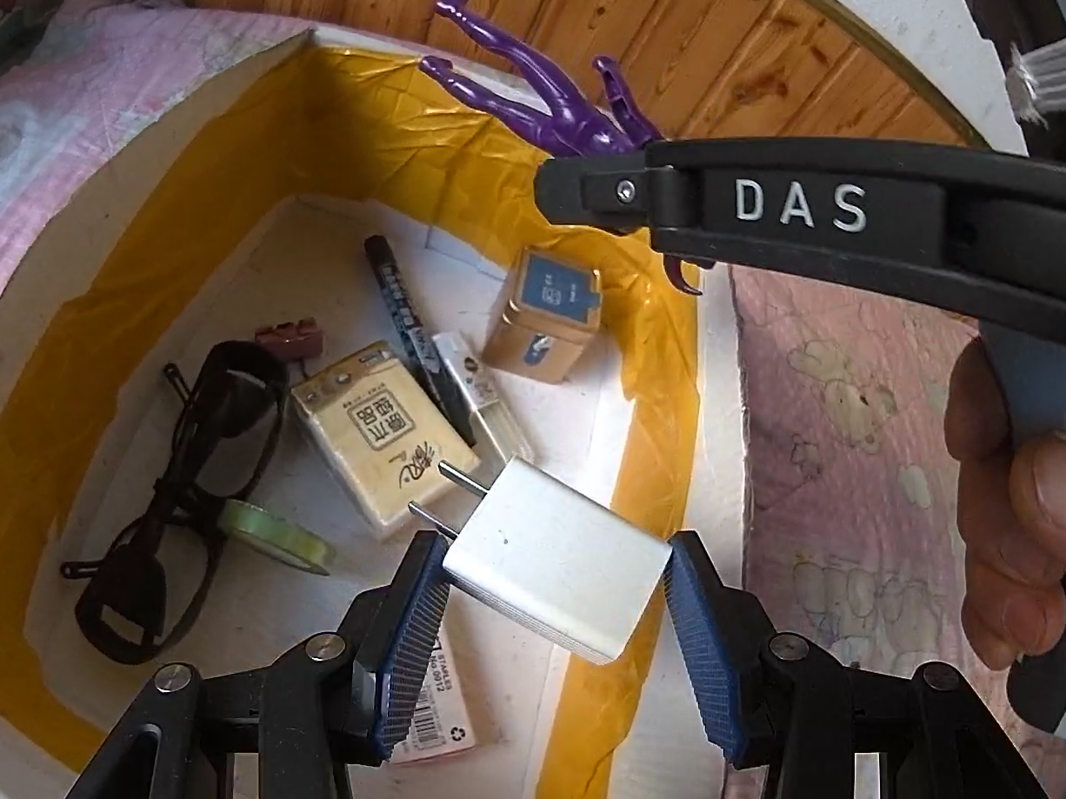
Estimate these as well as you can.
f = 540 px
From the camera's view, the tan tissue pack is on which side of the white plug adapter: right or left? left
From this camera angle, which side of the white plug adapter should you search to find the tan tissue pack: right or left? left
